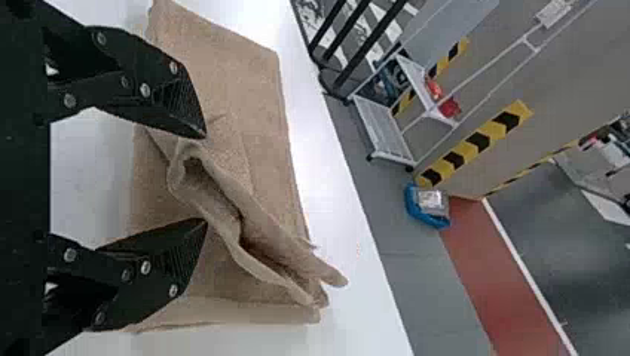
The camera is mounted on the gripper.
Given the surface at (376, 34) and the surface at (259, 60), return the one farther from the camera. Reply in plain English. Measured from the camera, the farther of the surface at (376, 34) and the surface at (259, 60) is the surface at (376, 34).
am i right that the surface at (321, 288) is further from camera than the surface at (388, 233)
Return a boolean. false
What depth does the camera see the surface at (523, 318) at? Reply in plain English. The surface at (523, 318) lies at roughly 2.02 metres from the camera.
